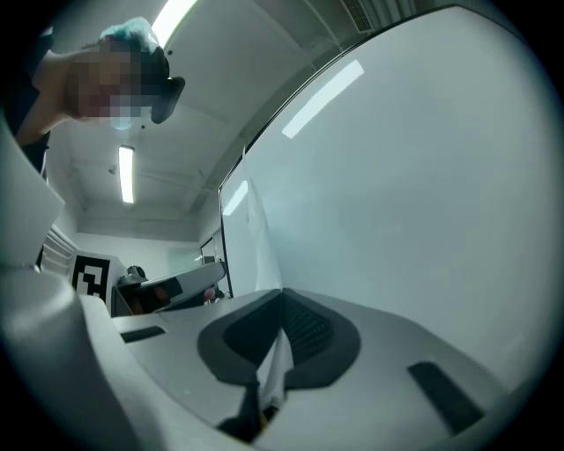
How far off is pixel (368, 278) from pixel (252, 254)?
(A) 254 millimeters (B) 118 millimeters (C) 55 millimeters
(A) 254 millimeters
Which one is farther, camera-wise: pixel (230, 314) or pixel (175, 159)?
(A) pixel (230, 314) (B) pixel (175, 159)
(B) pixel (175, 159)
How far is pixel (183, 302) from where the picture was taken?
(A) 200 millimeters (B) 78 millimeters (C) 125 millimeters
(C) 125 millimeters
In this photo, does pixel (252, 254) lie less than 200 millimeters from the point the shot was taken from?
(A) No (B) Yes
(A) No
Is pixel (368, 278) nearer to the camera than pixel (171, 190), or the other way round?
(A) pixel (171, 190) (B) pixel (368, 278)
(B) pixel (368, 278)
